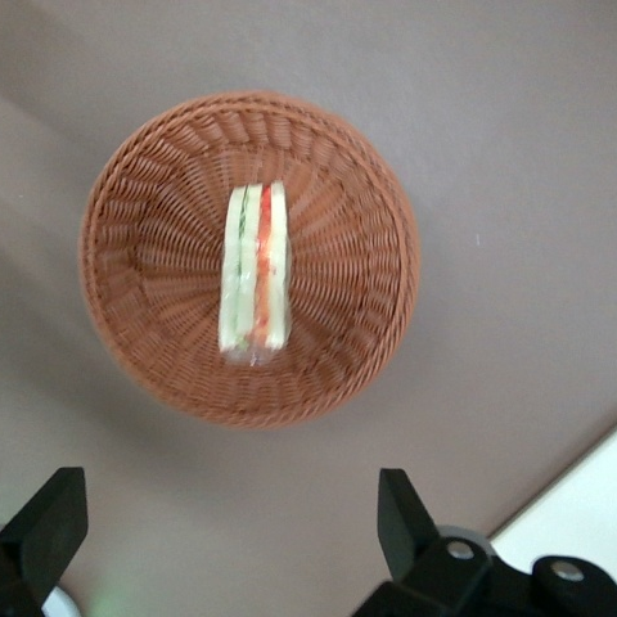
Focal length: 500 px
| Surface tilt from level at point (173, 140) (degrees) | 60 |
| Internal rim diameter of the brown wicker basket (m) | 0.274 |
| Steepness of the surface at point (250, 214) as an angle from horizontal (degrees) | 46 |
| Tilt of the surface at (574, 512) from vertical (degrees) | 89 |
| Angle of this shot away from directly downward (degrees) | 17 |
